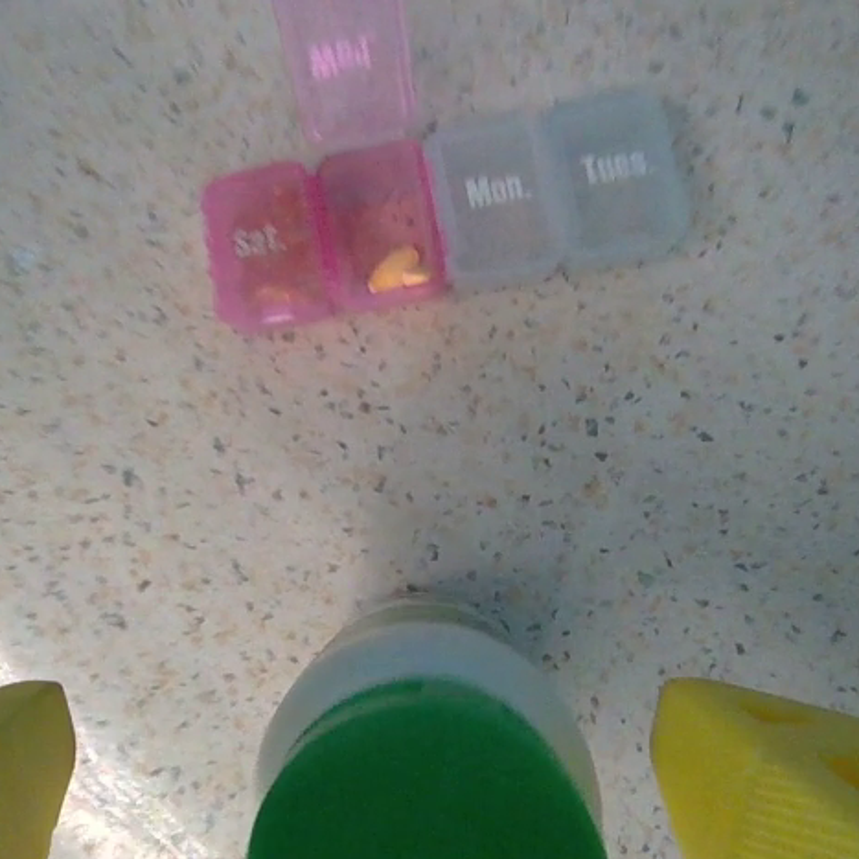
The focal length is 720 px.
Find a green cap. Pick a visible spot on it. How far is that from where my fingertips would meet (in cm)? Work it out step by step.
Where the fingertips would meet: at (361, 716), depth ≈ 9.3 cm
Green cap: at (418, 782), depth ≈ 7.8 cm
Forward = object depth − fingertip depth = 7.8 − 9.3 = -1.5 cm
Right of the fingertips ≈ 0.6 cm
Down from the fingertips ≈ 0.2 cm
Distance = √(forward² + right² + down²) = √((-1.5)² + 0.6² + 0.2²) = 1.6 cm
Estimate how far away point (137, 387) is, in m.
0.20
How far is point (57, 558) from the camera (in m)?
0.20
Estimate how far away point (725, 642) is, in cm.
17.6
